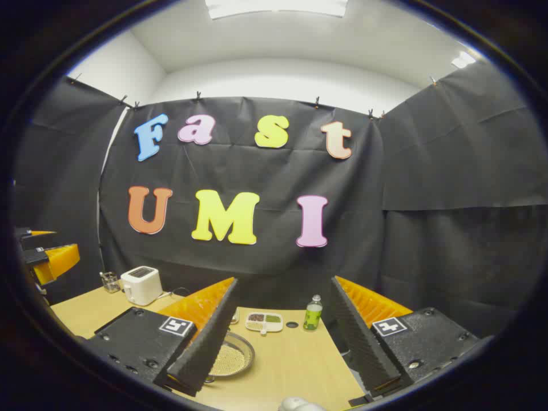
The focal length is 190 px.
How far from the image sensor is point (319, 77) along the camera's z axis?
1100mm

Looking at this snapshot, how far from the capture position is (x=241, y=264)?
0.917 m

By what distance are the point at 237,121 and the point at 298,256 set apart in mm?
964

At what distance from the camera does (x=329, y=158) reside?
1.000 meters

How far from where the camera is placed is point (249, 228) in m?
0.948

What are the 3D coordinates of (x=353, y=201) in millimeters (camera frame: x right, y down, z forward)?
(449, -29, 968)

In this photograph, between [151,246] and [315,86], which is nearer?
[151,246]

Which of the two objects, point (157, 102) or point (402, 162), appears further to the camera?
point (157, 102)

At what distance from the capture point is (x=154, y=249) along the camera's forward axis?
33.48 inches

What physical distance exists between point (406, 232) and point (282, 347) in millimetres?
823

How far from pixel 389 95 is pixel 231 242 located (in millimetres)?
1787

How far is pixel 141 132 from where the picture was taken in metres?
0.867

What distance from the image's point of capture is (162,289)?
817 millimetres

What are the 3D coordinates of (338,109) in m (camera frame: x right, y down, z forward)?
(0.429, -0.750, 1.041)

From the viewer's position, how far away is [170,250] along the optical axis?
0.873 m

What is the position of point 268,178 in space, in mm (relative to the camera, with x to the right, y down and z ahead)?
(-33, -163, 985)

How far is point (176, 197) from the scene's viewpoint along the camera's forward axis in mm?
928

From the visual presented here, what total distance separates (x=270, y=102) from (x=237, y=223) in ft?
2.930

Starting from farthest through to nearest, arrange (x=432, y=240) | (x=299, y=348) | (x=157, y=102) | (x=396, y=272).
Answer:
1. (x=157, y=102)
2. (x=396, y=272)
3. (x=432, y=240)
4. (x=299, y=348)

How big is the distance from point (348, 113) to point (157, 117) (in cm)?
129.5

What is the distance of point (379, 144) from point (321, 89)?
24.74 inches

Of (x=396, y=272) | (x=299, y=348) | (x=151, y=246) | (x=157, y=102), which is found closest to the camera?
(x=299, y=348)
